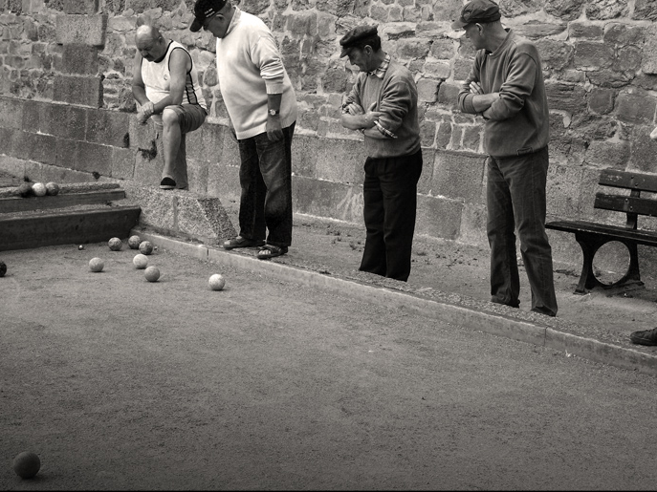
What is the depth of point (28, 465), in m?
2.71
